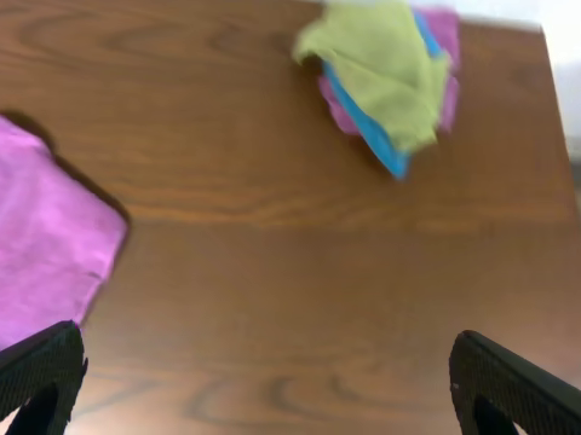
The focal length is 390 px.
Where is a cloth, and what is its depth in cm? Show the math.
Position in the image: (363, 36)
Endpoints: (354, 101), (417, 30)
Size in the image = sqrt((417 - 354)^2 + (101 - 30)^2) = 95 px
Actual size: about 12.1 cm
Distance = focal length * actual size / size in the image = 390 * 12.1 / 95 = 49.7 cm
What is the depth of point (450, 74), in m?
0.590
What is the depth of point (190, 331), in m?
0.456
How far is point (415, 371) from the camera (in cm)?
49.0
